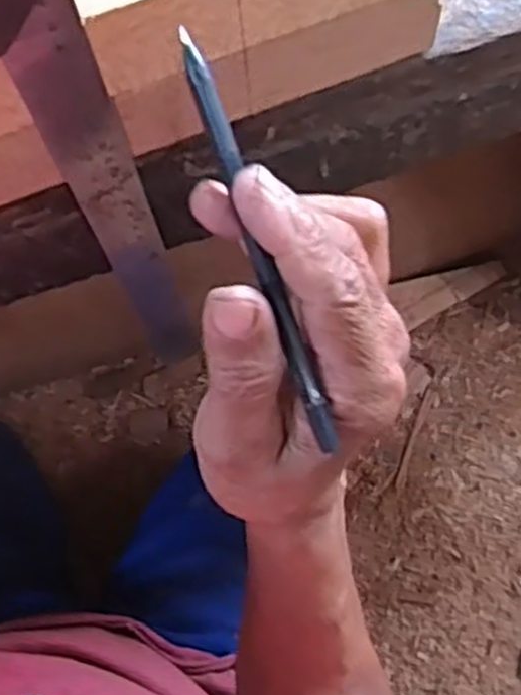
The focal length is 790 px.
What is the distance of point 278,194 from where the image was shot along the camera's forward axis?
249 mm

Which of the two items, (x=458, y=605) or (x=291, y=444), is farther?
(x=458, y=605)

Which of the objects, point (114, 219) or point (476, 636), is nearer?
point (114, 219)

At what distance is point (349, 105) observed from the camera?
0.351 metres

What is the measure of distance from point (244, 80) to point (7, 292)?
15.5 centimetres

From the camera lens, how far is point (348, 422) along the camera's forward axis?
10.74 inches

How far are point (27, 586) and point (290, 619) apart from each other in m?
0.357

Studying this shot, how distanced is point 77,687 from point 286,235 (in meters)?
0.381

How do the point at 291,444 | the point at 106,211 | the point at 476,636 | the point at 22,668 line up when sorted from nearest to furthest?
1. the point at 291,444
2. the point at 106,211
3. the point at 22,668
4. the point at 476,636

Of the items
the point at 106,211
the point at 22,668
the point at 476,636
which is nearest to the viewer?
the point at 106,211

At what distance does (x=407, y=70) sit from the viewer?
0.341 m

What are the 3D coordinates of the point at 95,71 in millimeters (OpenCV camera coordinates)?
(-54, -91, 279)

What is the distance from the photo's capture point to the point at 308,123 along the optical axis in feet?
1.162

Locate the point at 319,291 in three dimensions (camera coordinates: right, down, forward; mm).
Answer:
(19, -17, 252)

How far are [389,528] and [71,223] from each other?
0.587 meters

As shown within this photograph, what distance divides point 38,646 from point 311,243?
16.42 inches

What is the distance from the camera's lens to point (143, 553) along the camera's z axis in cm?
69.3

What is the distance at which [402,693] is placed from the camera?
77.4cm

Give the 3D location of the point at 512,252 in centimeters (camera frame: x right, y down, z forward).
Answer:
(28.0, -10.4, 87.5)

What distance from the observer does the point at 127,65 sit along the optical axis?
0.930 ft

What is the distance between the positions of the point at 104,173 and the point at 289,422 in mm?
128

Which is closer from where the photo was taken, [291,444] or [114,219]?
[291,444]

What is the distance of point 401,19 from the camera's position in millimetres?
313
